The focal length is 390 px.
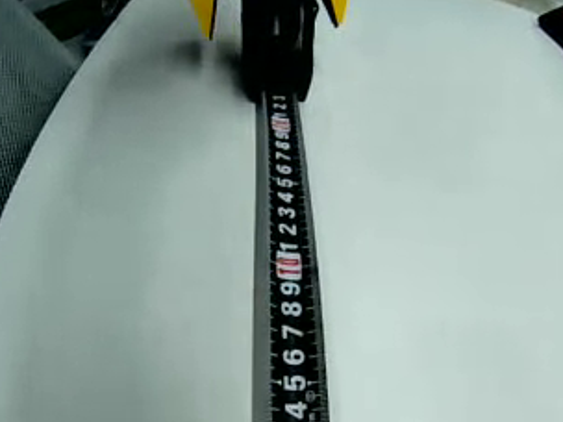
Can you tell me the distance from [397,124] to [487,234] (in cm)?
9.2

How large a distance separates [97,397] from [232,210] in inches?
4.31

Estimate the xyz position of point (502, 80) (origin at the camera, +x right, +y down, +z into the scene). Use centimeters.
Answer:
(19.5, -13.1, 30.2)

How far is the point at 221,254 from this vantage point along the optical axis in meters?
0.179

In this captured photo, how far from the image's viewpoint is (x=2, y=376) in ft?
0.452

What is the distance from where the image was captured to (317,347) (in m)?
0.146

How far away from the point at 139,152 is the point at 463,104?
0.227 metres

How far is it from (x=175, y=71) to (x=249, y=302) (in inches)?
8.24

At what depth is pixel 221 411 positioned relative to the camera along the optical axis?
13.4 cm

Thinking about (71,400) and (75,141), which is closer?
(71,400)

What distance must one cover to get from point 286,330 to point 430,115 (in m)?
0.186

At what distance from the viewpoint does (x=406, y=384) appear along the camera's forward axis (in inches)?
5.57

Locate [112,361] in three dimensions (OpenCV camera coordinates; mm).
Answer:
(-72, 61, 145)

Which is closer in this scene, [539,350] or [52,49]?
[539,350]

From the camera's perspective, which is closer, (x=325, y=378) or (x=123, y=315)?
(x=325, y=378)

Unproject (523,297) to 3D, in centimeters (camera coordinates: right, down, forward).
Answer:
(12.3, 3.6, 16.8)

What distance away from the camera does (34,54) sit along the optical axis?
0.293 metres

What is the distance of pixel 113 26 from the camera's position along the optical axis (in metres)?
0.372

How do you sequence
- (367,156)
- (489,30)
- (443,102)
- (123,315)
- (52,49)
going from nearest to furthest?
(123,315)
(367,156)
(443,102)
(52,49)
(489,30)

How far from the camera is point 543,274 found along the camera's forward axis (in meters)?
0.177

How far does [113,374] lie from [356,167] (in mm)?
162

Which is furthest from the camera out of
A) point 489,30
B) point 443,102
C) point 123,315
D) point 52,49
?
point 489,30

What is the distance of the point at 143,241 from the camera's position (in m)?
0.185
